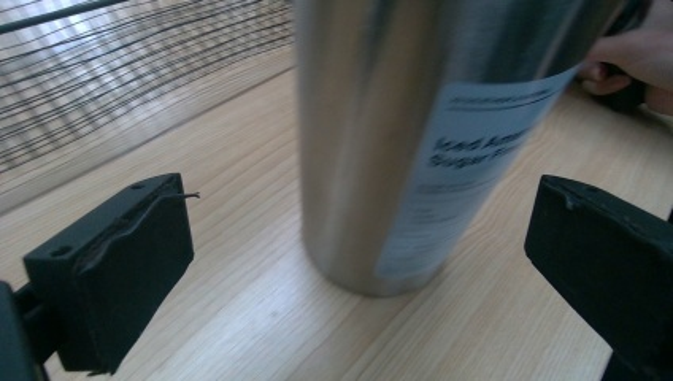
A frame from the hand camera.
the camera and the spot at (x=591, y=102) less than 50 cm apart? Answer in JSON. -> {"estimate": true}
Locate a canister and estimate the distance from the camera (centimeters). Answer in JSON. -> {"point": [397, 134], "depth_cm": 11}
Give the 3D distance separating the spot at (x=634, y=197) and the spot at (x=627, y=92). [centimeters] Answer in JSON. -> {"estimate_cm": 10}
